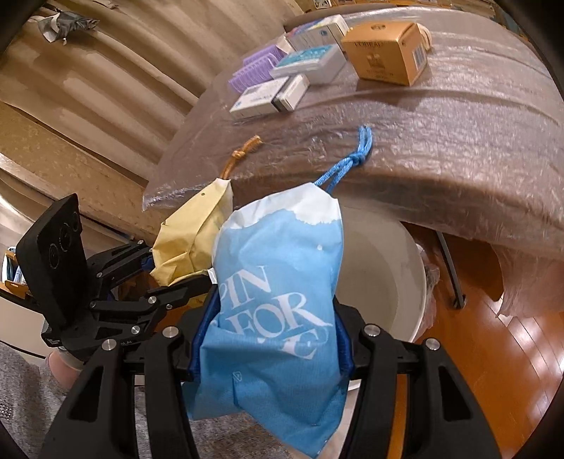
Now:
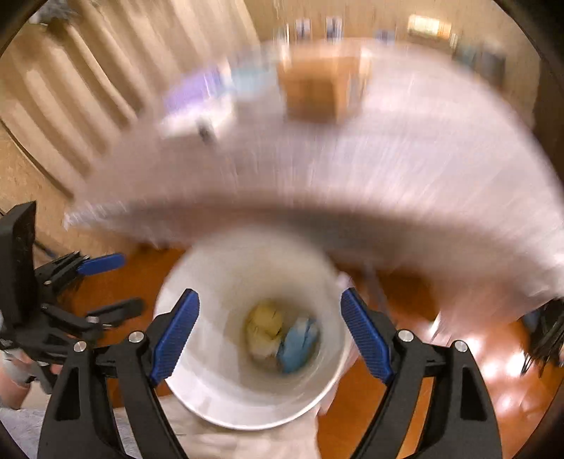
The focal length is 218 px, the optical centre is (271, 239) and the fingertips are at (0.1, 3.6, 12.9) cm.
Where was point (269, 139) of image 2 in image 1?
[343, 104]
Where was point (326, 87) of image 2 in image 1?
[393, 48]
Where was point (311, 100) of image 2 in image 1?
[379, 62]
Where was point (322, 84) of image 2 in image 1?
[389, 45]
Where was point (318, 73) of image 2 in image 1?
[382, 38]
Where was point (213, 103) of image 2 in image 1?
[279, 72]
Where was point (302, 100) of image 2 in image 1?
[370, 62]
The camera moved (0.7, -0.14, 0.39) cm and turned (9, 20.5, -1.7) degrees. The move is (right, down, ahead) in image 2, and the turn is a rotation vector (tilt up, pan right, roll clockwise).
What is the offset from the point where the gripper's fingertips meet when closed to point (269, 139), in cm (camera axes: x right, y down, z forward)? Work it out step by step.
In image 1: (343, 104)
Lens distortion: too large to triangulate
Depth ≈ 18.0 cm
Right of the camera ≈ -0.1 cm
Down from the camera ≈ -8.8 cm
Offset = (right, down, depth) - fingertips = (-0.1, -8.8, 18.0) - (0.1, 3.6, 12.9) = (-0.2, -12.4, 5.1) cm
Would closing now pinch that exact spot? no
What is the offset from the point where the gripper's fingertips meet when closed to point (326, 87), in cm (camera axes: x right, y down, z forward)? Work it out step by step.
In image 1: (393, 48)
Lens distortion: too large to triangulate
Depth ≈ 14.9 cm
Right of the camera ≈ 4.7 cm
Down from the camera ≈ -13.0 cm
Offset = (right, down, depth) - fingertips = (4.7, -13.0, 14.9) - (0.1, 3.6, 12.9) = (4.6, -16.6, 2.0) cm
Would closing now pinch that exact spot? no
